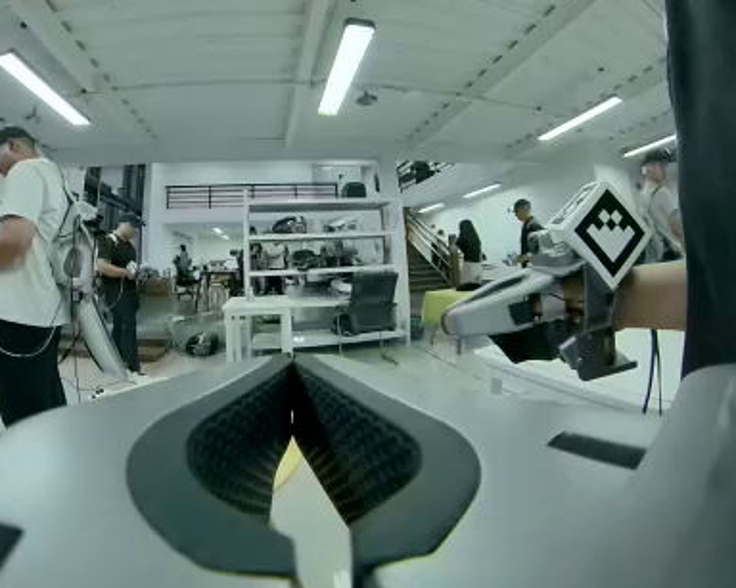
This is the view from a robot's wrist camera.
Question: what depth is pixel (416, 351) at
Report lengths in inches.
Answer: 145.9 inches

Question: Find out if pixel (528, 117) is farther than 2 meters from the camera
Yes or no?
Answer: yes

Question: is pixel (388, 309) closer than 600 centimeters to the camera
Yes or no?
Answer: yes

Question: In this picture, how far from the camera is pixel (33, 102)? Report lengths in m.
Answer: 1.281 meters

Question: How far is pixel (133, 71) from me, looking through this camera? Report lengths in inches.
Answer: 59.8 inches

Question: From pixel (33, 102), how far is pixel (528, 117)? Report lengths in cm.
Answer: 641.9 centimeters

